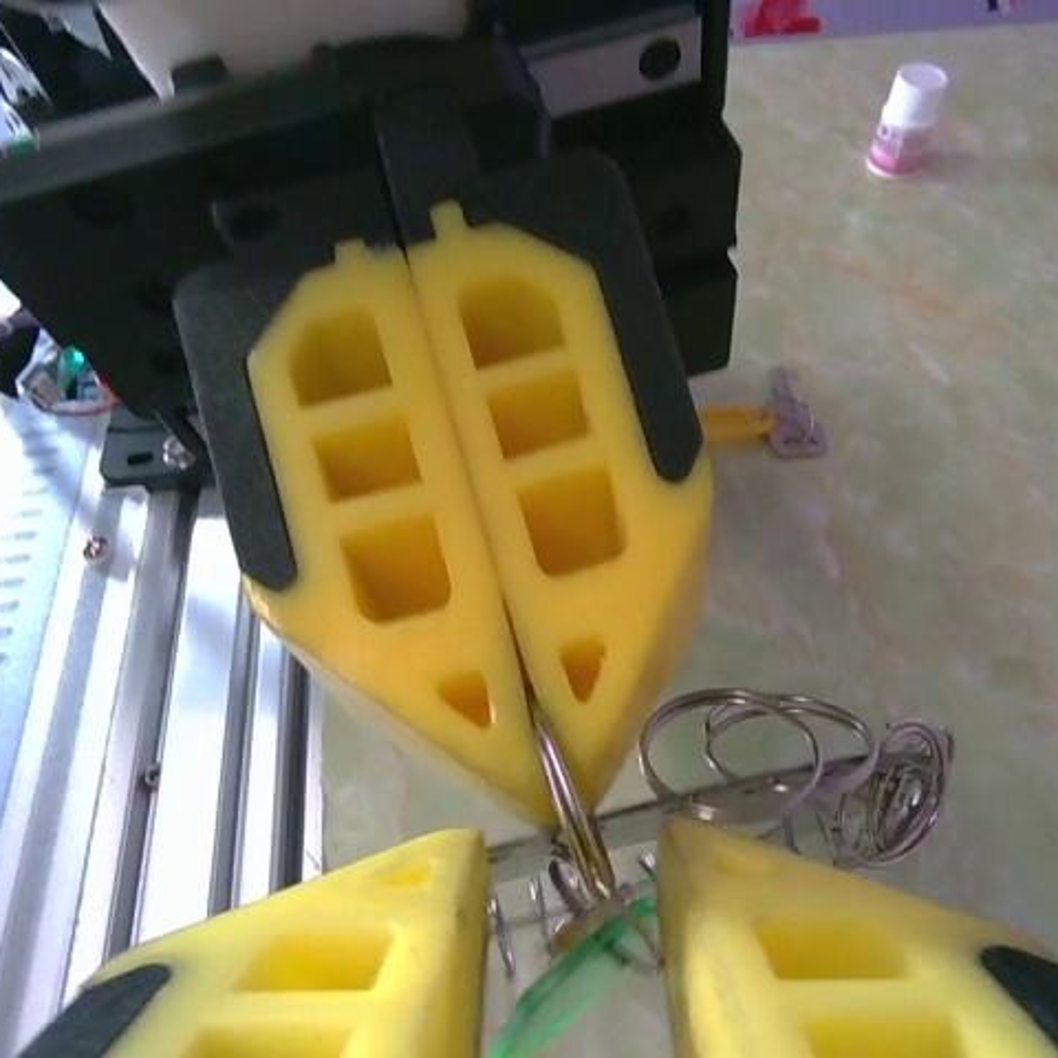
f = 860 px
Should I advise someone starting from the small white bottle at (x=909, y=117) to search to the left in the image for the yellow-headed key at (x=746, y=426)?
Answer:
Yes.
Sweeping your eyes right to left across the picture, which one do you see second, the yellow-headed key at (x=746, y=426) or the small white bottle at (x=909, y=117)?
Answer:
The yellow-headed key.
After turning the picture upside down, would the small white bottle at (x=909, y=117) end up nearer the bottom edge than the yellow-headed key at (x=746, y=426)?
Answer:
Yes.
If the photo is trimmed a little at a time from the top, which of the yellow-headed key at (x=746, y=426) or the small white bottle at (x=909, y=117) gets cut off first?
Answer:
The small white bottle.
